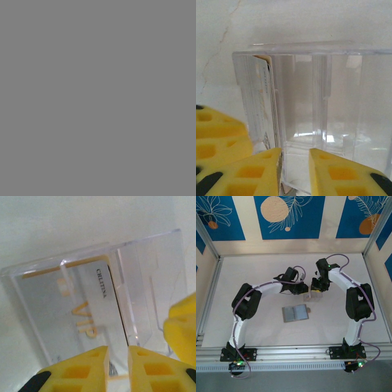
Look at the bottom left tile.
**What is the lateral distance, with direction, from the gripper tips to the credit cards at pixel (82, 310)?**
My estimate is 3 cm left.

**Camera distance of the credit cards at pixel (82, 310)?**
It's roughly 14 cm from the lens.

